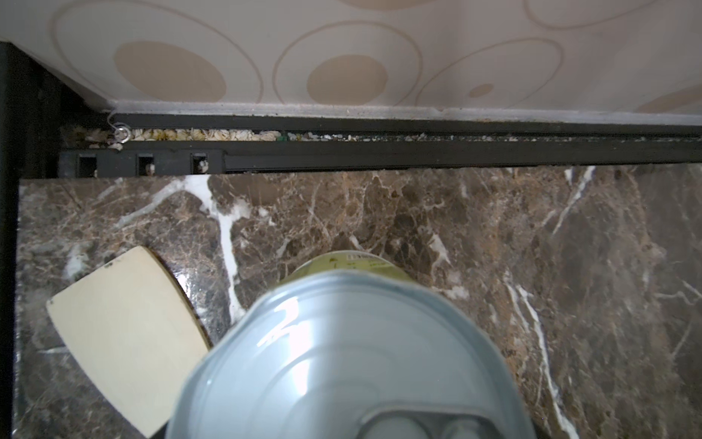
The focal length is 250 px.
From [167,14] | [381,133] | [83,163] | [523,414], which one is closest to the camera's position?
[523,414]

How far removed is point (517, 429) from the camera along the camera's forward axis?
6.2 cm

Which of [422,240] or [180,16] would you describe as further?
[422,240]

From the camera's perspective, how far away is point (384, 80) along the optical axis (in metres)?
0.18

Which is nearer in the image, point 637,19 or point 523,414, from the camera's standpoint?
point 523,414

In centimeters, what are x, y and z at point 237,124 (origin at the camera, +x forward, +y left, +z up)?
(19.2, 8.6, 6.7)

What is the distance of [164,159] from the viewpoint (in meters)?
0.15

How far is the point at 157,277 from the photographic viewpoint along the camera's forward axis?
126 millimetres

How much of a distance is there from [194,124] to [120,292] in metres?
0.12

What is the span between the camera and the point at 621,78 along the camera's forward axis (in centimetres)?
20.9

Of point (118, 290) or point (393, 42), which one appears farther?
point (393, 42)

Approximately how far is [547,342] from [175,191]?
253 millimetres

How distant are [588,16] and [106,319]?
0.29 meters

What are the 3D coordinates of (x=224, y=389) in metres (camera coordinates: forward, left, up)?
(0.067, 0.034, -0.043)

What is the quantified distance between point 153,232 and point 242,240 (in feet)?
0.15

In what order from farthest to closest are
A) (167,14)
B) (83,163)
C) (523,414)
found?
1. (83,163)
2. (167,14)
3. (523,414)

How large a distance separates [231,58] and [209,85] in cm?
3.2

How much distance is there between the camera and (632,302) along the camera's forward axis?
0.20 meters

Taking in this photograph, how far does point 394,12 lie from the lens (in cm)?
13.1

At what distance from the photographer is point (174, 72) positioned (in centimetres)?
15.4

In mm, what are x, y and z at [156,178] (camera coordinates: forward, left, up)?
(134, 105, 20)

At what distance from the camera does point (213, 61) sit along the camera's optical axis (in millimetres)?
149

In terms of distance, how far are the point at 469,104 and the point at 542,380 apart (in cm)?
20.7
